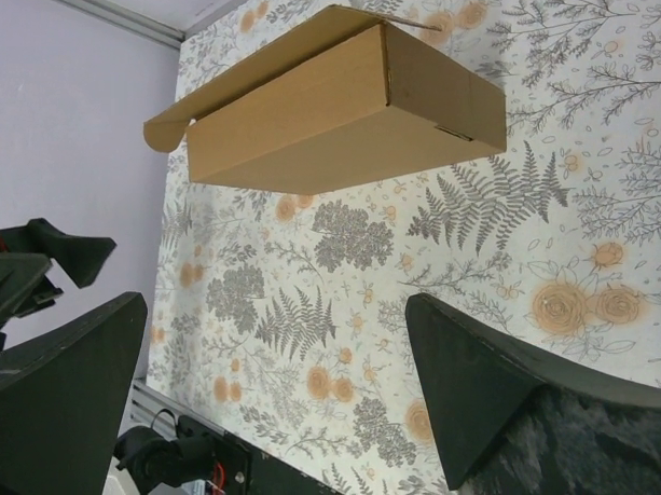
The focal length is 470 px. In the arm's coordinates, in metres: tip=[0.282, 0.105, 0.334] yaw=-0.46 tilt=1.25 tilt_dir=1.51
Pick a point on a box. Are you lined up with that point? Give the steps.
Box: pixel (345, 109)
Spot straight below the gripper: (601, 316)
Offset right in the image ≈ -0.093 m
Offset up in the image ≈ 0.148 m
Image right, in the arm's axes = (cos(yaw), sin(yaw)) = (cos(-0.46), sin(-0.46)) = (0.896, -0.444)
Image up, in the arm's axes = (-sin(yaw), cos(yaw)) = (0.444, 0.896)
Move = offset right × image right + offset up × image up = -0.093 × (0.896, -0.444) + 0.148 × (0.444, 0.896) = (-0.018, 0.174) m
Goal = tip + move = (0.282, 0.105) + (-0.018, 0.174) = (0.264, 0.279) m
Length of the move = √((-0.018)² + 0.174²) = 0.175 m
Lined up (within 0.02 m)? 0.175 ≥ 0.02, so no
